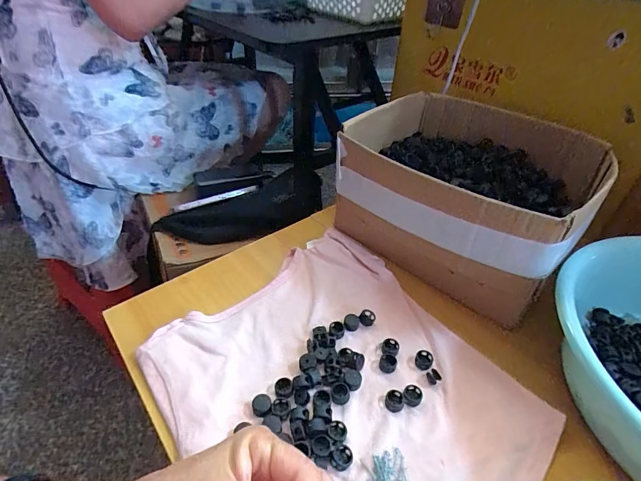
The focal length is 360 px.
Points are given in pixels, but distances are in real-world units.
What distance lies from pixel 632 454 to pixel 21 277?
4.659 ft

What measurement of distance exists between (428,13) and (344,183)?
32.4cm

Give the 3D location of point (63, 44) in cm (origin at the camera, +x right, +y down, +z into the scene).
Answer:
(-41.2, -31.4, 58.4)

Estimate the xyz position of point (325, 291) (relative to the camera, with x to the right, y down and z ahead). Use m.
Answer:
(0.006, 0.061, 0.438)

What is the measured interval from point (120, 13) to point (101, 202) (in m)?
0.329

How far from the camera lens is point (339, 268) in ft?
1.533

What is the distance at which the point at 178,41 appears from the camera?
1.308 metres

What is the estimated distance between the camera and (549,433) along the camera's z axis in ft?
1.029

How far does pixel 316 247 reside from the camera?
1.609ft

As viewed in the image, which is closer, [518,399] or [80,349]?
[518,399]

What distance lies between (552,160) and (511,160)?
0.158ft

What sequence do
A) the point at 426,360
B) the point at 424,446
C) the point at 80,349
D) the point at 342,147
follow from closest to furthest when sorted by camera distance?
the point at 424,446 → the point at 426,360 → the point at 342,147 → the point at 80,349

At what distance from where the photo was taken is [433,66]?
620 millimetres

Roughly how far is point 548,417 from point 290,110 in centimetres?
74.5

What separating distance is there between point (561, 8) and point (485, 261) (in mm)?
339

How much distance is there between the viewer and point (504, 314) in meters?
0.397

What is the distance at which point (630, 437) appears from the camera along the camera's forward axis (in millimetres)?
273

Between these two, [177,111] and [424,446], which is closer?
[424,446]

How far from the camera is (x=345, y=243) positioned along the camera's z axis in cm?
49.9

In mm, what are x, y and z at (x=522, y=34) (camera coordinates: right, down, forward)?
(268, -273, 482)

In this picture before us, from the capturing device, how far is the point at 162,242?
1.905 feet

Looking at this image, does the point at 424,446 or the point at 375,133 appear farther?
the point at 375,133

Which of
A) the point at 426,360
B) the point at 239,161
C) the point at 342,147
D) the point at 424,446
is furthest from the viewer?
the point at 239,161
